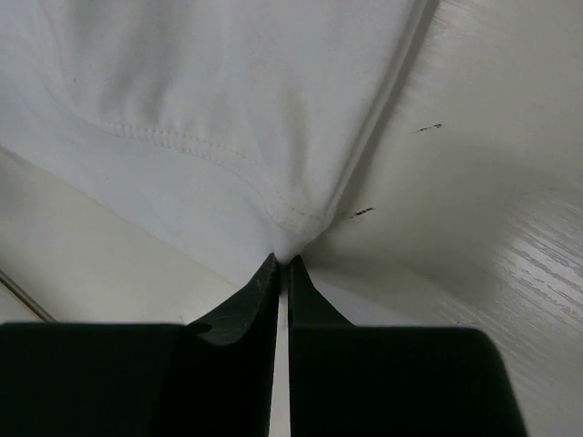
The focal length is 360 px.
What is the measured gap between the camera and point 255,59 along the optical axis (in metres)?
0.113

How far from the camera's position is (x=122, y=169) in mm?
177

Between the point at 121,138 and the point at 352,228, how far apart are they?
115 millimetres

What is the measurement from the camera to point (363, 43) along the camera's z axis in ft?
0.308

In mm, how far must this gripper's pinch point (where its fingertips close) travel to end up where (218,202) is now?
38

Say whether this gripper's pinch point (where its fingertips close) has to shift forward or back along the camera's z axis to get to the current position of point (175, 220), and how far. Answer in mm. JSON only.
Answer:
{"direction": "forward", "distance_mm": 24}

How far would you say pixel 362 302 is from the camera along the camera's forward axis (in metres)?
0.141

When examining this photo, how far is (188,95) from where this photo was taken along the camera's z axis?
134 millimetres

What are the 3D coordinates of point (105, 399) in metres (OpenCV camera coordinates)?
(-0.016, 0.015, 0.030)

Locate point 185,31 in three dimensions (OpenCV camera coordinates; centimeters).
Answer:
(-4.0, -6.4, 12.3)

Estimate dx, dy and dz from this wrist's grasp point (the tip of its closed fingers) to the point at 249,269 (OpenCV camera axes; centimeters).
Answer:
(-1.7, 0.5, 1.2)

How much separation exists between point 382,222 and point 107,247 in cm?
19.4

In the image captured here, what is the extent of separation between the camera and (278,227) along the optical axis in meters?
0.134

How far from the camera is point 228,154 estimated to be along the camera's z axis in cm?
13.6

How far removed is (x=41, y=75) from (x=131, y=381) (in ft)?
0.662

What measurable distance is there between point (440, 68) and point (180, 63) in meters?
0.091

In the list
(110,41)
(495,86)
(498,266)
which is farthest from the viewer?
(110,41)

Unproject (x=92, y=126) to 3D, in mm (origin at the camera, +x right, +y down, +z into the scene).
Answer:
(-100, -43, 171)

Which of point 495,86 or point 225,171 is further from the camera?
point 225,171

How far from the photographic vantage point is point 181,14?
0.121 meters

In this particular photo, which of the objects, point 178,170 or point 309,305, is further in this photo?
point 178,170

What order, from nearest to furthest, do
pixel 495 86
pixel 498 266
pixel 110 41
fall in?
1. pixel 495 86
2. pixel 498 266
3. pixel 110 41

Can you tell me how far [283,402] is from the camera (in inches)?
2.42

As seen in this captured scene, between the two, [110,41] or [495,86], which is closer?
[495,86]

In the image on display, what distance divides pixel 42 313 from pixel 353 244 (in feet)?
1.376

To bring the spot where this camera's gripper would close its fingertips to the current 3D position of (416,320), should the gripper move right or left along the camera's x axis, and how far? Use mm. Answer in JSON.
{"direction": "right", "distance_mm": 49}
